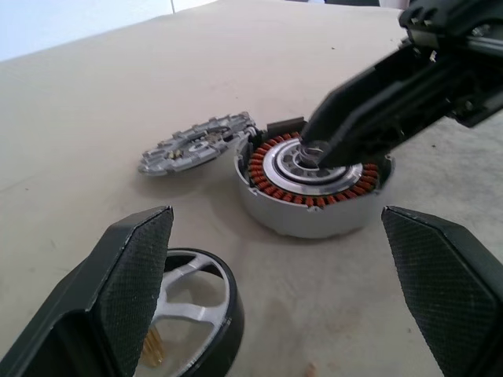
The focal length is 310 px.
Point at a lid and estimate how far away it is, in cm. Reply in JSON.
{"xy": [192, 147], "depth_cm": 23.4}
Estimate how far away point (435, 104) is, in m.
0.136
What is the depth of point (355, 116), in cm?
14.0
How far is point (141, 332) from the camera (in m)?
0.075
